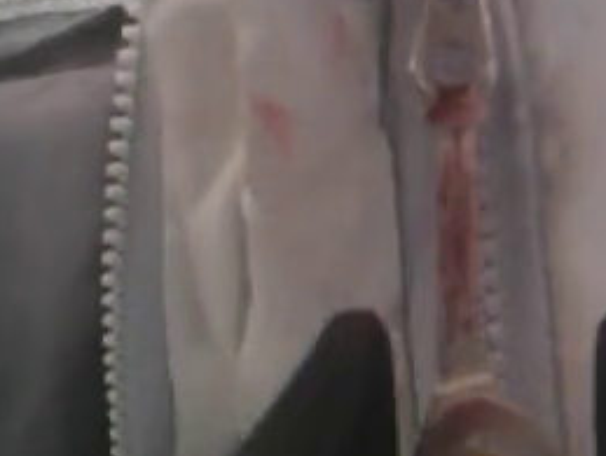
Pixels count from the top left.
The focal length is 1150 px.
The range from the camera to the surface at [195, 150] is 16 centimetres.
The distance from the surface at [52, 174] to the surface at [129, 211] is 8 centimetres.
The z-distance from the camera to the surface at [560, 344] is 14 centimetres.
